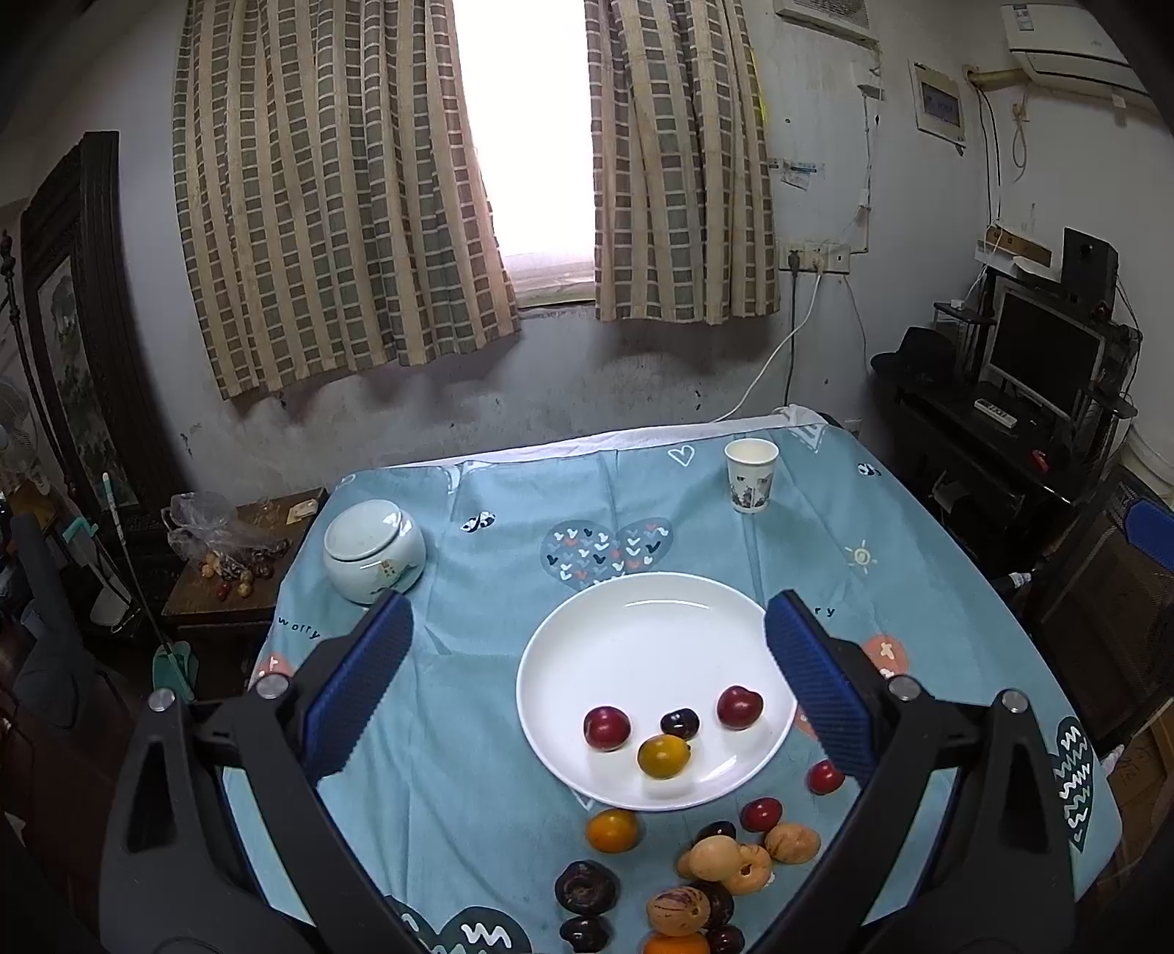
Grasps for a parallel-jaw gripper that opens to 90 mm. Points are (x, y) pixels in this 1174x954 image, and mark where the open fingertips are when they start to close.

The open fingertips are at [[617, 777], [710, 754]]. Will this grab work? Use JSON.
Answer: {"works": true}

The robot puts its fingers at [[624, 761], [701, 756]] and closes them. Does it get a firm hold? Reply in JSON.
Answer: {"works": true}

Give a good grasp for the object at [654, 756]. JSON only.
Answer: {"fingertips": [[626, 759], [700, 765]]}

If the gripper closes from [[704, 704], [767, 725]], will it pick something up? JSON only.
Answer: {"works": true}

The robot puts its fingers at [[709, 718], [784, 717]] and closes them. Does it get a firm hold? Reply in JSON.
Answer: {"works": false, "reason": "blocked"}

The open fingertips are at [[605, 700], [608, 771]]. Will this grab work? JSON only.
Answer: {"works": true}

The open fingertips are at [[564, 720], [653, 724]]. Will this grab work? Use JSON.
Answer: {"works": true}

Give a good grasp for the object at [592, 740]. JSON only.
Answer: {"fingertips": [[574, 740], [642, 729]]}

